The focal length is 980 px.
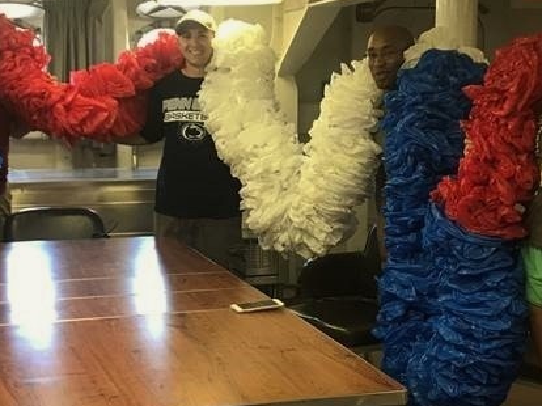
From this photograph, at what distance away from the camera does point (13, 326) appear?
2753mm

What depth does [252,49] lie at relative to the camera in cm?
413

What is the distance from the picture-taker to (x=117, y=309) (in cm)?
298

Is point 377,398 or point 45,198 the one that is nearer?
point 377,398

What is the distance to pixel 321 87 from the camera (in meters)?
7.40

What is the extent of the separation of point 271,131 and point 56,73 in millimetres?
3620

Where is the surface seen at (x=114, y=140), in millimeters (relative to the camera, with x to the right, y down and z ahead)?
(-687, -271, 4340)

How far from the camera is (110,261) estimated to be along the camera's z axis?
3.87 m

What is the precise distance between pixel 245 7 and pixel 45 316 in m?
5.14

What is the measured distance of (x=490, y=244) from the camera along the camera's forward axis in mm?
3058

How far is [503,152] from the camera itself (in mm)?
2964

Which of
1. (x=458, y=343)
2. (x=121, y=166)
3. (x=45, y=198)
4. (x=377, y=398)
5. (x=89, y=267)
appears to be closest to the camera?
(x=377, y=398)

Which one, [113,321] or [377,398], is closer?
[377,398]

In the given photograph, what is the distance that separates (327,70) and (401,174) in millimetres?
4113

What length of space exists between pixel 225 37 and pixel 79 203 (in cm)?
241

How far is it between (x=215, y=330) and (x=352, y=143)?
132 centimetres

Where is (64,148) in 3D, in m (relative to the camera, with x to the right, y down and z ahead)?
(-1.57, -0.41, 7.53)

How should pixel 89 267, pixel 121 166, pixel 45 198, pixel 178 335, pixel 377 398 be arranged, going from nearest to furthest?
1. pixel 377 398
2. pixel 178 335
3. pixel 89 267
4. pixel 45 198
5. pixel 121 166

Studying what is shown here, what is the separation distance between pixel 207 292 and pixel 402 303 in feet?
2.28

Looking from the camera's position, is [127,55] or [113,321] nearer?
[113,321]

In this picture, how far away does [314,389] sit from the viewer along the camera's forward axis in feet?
6.99

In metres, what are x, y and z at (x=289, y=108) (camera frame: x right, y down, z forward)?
(0.14, -0.68, 7.16)

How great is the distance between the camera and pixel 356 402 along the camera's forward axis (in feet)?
6.88
